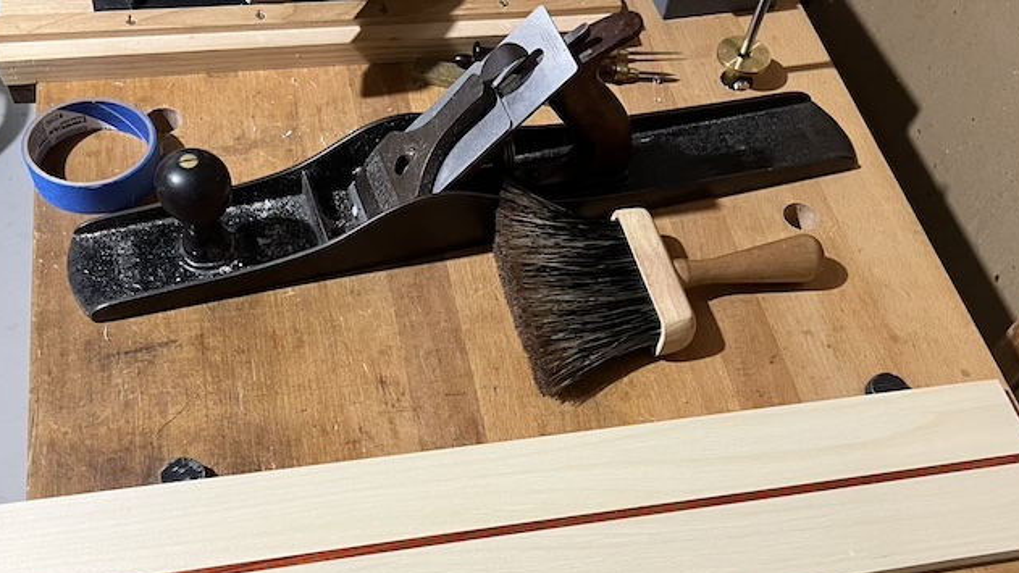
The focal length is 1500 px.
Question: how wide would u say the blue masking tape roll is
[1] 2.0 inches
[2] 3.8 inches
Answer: 2

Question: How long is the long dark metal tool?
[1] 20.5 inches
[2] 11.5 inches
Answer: 1

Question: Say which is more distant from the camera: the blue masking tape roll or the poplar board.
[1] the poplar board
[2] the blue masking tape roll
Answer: 2

